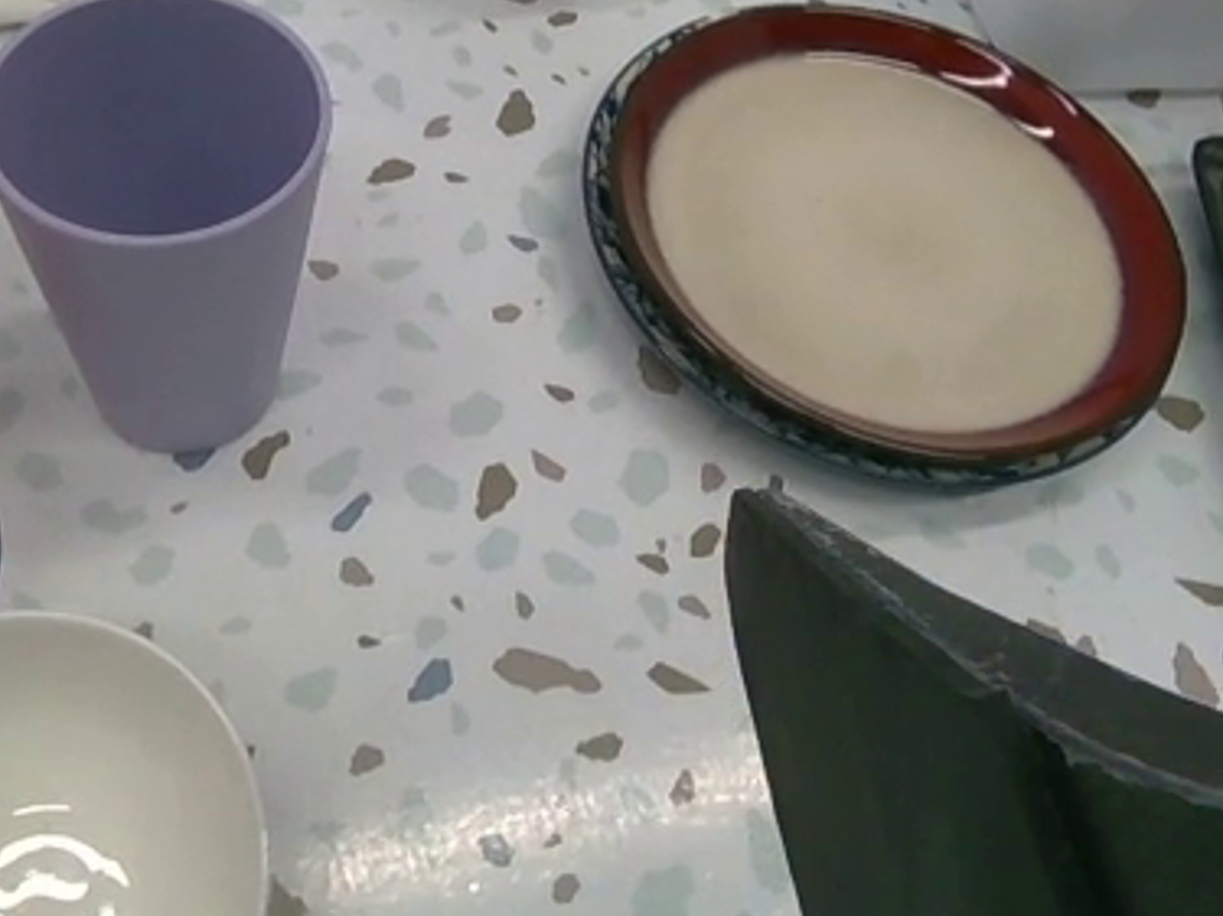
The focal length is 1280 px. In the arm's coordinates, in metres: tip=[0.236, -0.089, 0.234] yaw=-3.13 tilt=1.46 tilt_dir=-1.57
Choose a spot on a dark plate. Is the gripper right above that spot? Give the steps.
Dark plate: pixel (650, 86)
Spot straight below the gripper: (330, 902)
Offset right in the picture ≈ 0.107 m
Offset up in the picture ≈ 0.273 m
Picture right, in the arm's axes = (cos(yaw), sin(yaw)) = (cos(-3.13), sin(-3.13)) = (-1.000, -0.012)
Picture up, in the arm's axes = (-sin(yaw), cos(yaw)) = (0.012, -1.000)
Move = offset right · picture right + offset up · picture up = 0.107 · (-1.000, -0.012) + 0.273 · (0.012, -1.000) = (-0.104, -0.274) m
Goal = tip + move = (0.236, -0.089) + (-0.104, -0.274) = (0.132, -0.363) m
Distance to move = √((-0.104)² + (-0.274)²) = 0.293 m
Lined up (within 0.02 m)? 0.293 ≥ 0.02, so no
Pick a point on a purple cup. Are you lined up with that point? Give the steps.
Purple cup: pixel (151, 125)
Spot straight below the gripper: (330, 902)
Offset right in the picture ≈ -0.059 m
Offset up in the picture ≈ 0.185 m
Picture right, in the arm's axes = (cos(yaw), sin(yaw)) = (cos(-3.13), sin(-3.13)) = (-1.000, -0.012)
Picture up, in the arm's axes = (-sin(yaw), cos(yaw)) = (0.012, -1.000)
Move = offset right · picture right + offset up · picture up = -0.059 · (-1.000, -0.012) + 0.185 · (0.012, -1.000) = (0.061, -0.184) m
Goal = tip + move = (0.236, -0.089) + (0.061, -0.184) = (0.297, -0.273) m
Distance to move = √(0.061² + (-0.184)²) = 0.194 m
Lined up (within 0.02 m)? 0.194 ≥ 0.02, so no
